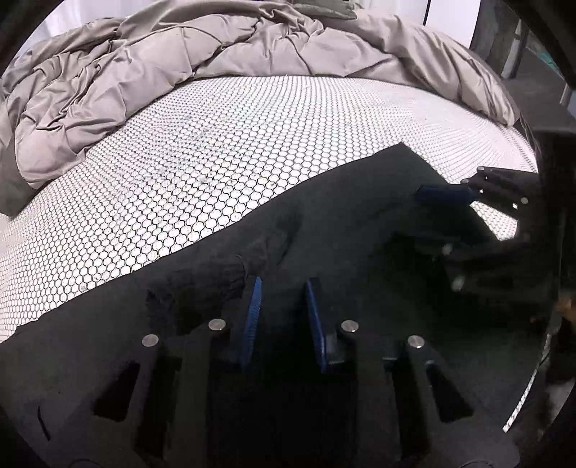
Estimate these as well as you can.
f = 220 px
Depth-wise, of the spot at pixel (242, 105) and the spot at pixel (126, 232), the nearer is the spot at pixel (126, 232).
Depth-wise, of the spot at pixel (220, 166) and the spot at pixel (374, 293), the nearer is the spot at pixel (374, 293).
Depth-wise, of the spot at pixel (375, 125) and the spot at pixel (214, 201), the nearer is the spot at pixel (214, 201).
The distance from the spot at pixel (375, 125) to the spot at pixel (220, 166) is 0.240 m.
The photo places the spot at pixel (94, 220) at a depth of 0.181 m.
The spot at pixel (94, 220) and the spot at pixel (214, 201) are 0.147 m apart.
